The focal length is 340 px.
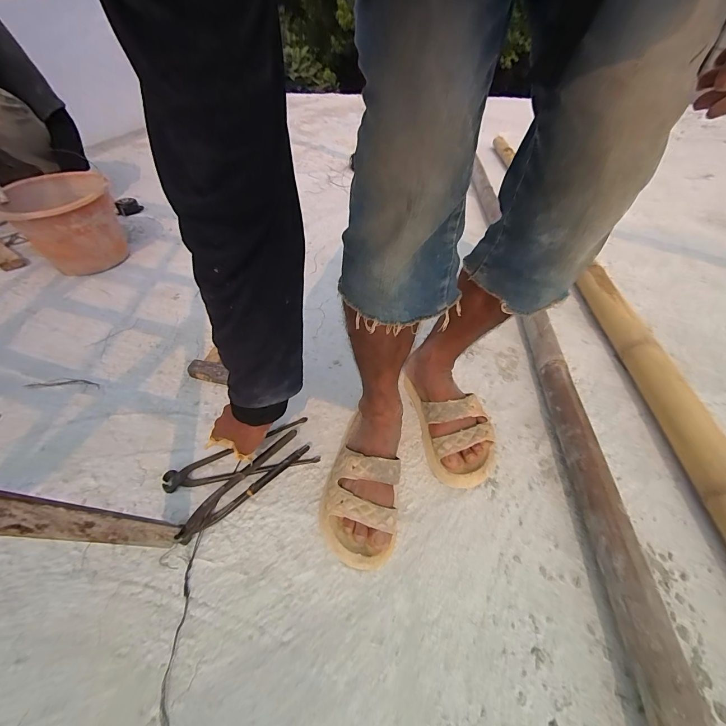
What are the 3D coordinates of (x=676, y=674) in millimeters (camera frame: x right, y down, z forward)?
(321, 318, 350)

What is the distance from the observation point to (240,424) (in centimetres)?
46.6

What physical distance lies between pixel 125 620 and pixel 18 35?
1707mm

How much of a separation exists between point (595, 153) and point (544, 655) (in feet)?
1.764

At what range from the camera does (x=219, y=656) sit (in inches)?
16.17

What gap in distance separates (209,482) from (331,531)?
0.219 metres

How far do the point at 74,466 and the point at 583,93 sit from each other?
2.710 feet

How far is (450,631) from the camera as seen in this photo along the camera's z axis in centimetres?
42.6

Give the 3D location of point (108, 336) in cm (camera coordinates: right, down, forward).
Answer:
(-59.7, -6.2, 80.6)

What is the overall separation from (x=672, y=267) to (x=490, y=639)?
3.977 ft

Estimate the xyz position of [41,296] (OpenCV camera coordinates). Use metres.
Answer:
(-0.849, -0.175, 0.907)

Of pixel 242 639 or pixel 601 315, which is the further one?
pixel 601 315

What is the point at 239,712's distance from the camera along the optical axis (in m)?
0.378

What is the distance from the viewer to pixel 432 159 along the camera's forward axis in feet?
0.790

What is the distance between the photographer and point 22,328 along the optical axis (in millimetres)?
820

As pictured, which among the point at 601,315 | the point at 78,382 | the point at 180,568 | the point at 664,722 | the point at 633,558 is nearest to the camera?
the point at 664,722

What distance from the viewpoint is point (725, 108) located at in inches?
13.99

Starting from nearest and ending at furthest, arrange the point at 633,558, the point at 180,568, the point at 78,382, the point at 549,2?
the point at 549,2
the point at 633,558
the point at 180,568
the point at 78,382

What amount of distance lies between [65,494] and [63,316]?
0.530 meters

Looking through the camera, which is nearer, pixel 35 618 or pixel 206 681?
pixel 206 681

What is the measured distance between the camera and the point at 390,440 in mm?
515

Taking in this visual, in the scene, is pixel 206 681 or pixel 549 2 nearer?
pixel 549 2

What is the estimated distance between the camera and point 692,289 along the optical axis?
987 millimetres
